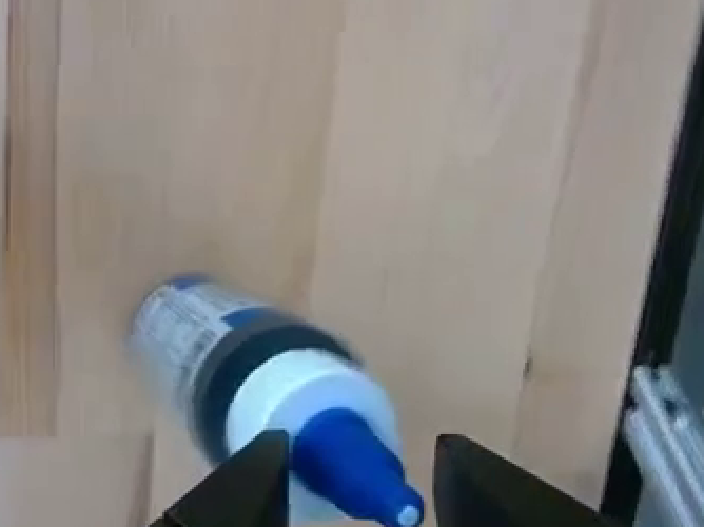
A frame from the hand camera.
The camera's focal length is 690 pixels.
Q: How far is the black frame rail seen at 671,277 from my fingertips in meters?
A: Around 0.22 m
